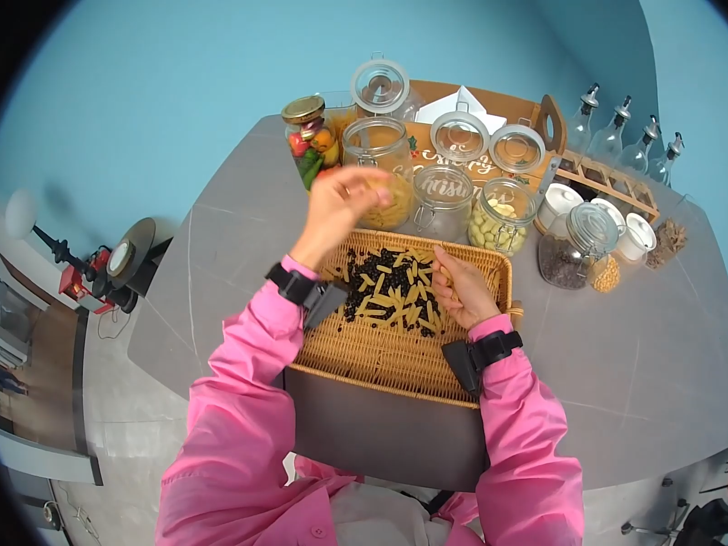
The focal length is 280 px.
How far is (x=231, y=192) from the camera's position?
67.1cm

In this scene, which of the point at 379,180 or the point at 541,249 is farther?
the point at 541,249

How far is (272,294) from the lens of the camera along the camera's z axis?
30.9 centimetres

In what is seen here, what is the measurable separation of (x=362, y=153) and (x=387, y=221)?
15.7cm

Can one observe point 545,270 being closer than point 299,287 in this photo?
No

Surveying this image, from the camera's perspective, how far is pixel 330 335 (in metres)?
0.44

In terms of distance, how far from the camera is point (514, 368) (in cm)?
28.1

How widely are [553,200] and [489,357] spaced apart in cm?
33.8

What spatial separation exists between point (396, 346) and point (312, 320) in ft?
0.47

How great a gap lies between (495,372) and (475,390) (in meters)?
0.04

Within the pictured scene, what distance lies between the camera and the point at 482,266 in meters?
0.45

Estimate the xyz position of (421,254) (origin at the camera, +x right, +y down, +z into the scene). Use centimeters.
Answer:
(9.5, -3.2, 45.7)

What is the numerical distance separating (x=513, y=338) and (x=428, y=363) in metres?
0.14

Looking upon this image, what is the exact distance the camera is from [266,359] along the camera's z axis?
1.031 feet

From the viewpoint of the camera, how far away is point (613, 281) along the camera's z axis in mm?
379

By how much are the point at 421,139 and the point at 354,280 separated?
0.885 feet

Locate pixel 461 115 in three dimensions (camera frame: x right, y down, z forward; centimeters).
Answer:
(14.0, -24.2, 35.6)

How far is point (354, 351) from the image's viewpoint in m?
0.42

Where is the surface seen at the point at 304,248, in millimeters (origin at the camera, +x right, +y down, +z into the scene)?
(-67, -27, 307)

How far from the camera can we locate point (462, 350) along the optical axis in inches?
12.92

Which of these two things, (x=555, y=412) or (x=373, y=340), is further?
(x=373, y=340)
